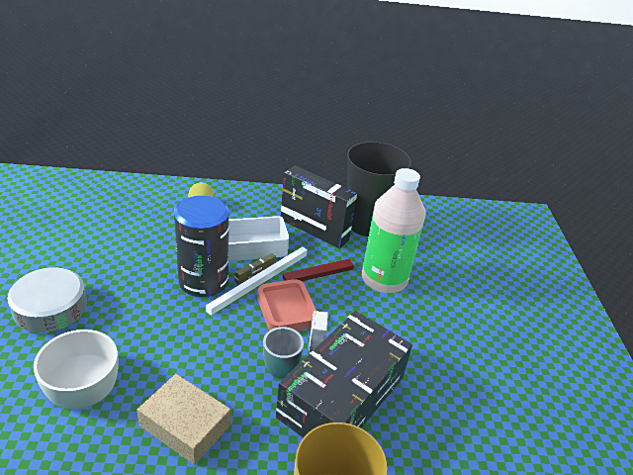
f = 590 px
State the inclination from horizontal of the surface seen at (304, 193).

90 degrees.

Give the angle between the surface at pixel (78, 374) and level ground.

0 degrees.

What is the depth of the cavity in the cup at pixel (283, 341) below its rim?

1.7 in.

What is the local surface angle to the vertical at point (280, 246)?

0 degrees.

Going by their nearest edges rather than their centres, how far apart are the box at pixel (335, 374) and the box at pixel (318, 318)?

0.3 in.

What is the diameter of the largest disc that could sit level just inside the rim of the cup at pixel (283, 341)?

1.6 in.

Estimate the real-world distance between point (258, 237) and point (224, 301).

5.9 in.

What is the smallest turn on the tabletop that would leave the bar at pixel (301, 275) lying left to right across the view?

24 degrees.

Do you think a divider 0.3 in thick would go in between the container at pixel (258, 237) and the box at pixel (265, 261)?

Yes.

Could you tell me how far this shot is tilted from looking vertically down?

52 degrees.

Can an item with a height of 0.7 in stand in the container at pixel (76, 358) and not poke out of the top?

Yes.

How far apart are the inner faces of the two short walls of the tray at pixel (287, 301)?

2.5 in.

